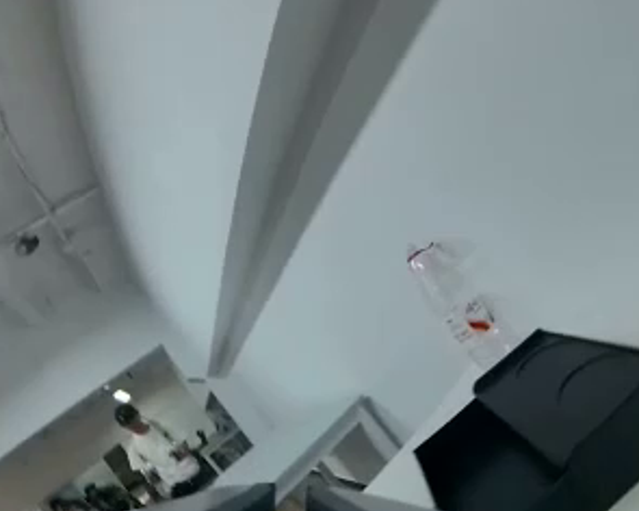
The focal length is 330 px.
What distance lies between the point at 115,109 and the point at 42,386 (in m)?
3.521

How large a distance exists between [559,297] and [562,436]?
0.389 meters

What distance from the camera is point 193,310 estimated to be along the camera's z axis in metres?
2.024

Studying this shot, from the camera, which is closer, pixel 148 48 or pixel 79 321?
pixel 148 48

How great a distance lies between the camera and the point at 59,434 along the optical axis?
3.570m

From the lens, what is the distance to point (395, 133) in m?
0.657

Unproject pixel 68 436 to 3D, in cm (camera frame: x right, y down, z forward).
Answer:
(-382.6, 257.7, 360.0)

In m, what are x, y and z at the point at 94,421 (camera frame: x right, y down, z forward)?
(-3.424, 2.376, 3.829)

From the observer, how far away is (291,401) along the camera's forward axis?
1969 millimetres

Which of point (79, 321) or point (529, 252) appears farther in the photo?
point (79, 321)

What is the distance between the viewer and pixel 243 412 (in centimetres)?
317.9

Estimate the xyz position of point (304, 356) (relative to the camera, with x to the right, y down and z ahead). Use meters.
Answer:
(-0.068, 0.469, 1.476)

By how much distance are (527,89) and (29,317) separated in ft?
15.358

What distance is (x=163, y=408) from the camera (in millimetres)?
4180

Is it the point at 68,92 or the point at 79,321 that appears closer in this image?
the point at 68,92

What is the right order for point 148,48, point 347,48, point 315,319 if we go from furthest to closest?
1. point 315,319
2. point 148,48
3. point 347,48

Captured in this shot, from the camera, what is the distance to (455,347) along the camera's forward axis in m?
0.771

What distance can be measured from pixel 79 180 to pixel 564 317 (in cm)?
321.5

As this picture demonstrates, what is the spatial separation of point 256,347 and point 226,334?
1.100ft

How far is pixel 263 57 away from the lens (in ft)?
1.875

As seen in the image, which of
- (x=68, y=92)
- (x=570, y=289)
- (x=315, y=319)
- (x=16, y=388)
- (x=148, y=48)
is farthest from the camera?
(x=16, y=388)

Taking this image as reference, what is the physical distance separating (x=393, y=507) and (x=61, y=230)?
3.448 m

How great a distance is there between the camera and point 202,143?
90.3 cm
